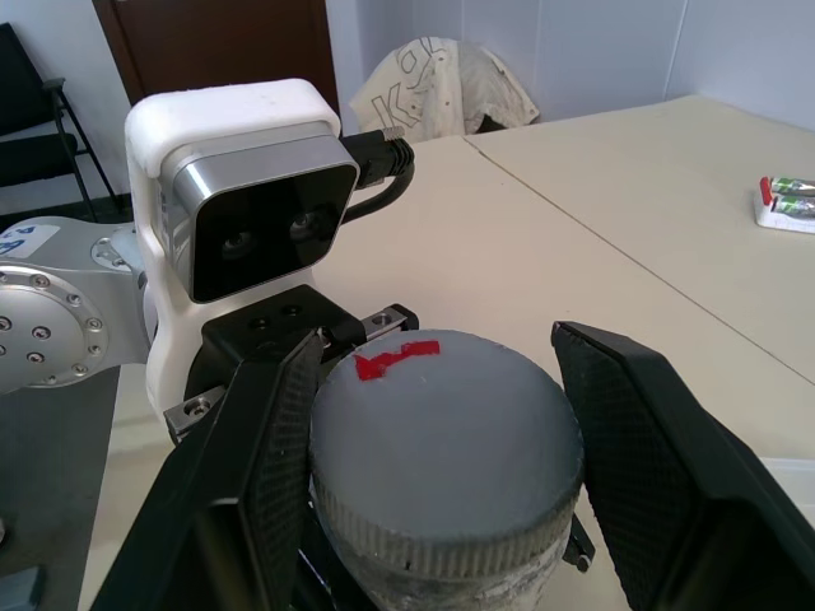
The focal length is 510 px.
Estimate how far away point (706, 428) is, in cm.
6.4
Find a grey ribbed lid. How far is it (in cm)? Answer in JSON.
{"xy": [439, 420], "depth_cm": 8.5}
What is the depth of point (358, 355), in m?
0.098
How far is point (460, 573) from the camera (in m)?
0.071
